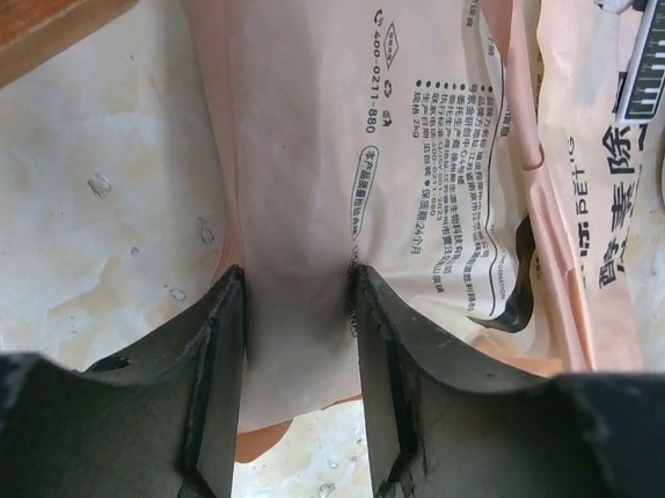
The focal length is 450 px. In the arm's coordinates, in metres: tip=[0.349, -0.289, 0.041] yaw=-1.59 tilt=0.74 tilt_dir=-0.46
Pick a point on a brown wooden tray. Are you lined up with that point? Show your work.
Brown wooden tray: at (7, 5)
Spot straight below the gripper: (303, 279)
Offset right in the image ≈ -0.069 m
Offset up in the image ≈ 0.073 m
Image right, in the arm's axes = (cos(yaw), sin(yaw)) = (cos(-1.59), sin(-1.59)) = (-0.019, -1.000)
Image up, in the arm's axes = (-sin(yaw), cos(yaw)) = (1.000, -0.019)
Move = offset right × image right + offset up × image up = -0.069 × (-0.019, -1.000) + 0.073 × (1.000, -0.019) = (0.074, 0.068) m
New position = tip + move = (0.349, -0.289) + (0.074, 0.068) = (0.423, -0.221) m
Length of the move = √(0.074² + 0.068²) = 0.100 m
Lined up (within 0.02 m)? 0.100 ≥ 0.02, so no
